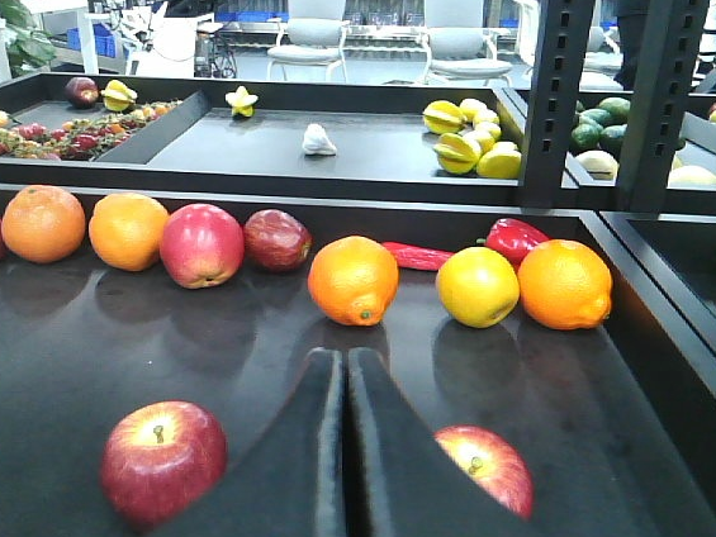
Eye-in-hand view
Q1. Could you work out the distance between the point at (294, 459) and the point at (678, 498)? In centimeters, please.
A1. 47.5 cm.

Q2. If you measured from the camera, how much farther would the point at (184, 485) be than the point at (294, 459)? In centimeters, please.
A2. 30.6 cm.

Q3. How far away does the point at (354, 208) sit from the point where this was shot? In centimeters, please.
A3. 77.4 cm.

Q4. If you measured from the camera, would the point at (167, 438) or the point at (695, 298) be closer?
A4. The point at (167, 438).

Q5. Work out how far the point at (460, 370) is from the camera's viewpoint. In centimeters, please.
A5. 60.2 cm.

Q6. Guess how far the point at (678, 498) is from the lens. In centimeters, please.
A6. 46.6 cm.

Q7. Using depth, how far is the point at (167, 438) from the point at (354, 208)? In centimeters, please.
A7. 43.6 cm.

